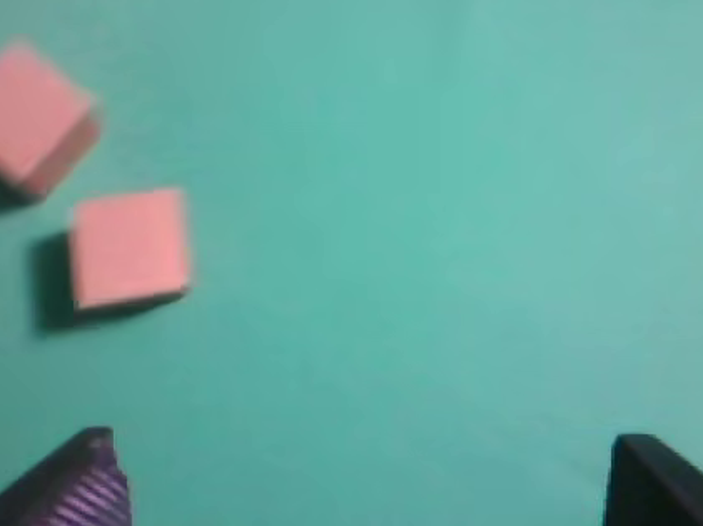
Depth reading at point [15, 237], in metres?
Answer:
0.276 metres
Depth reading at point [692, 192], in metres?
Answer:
0.304 metres
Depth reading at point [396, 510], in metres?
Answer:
0.283 metres
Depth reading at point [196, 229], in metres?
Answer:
0.286 metres
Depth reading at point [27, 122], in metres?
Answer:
0.256 metres
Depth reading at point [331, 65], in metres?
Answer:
0.298 metres
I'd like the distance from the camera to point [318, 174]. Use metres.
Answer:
0.293 metres
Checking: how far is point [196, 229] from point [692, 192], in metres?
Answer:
0.183 metres
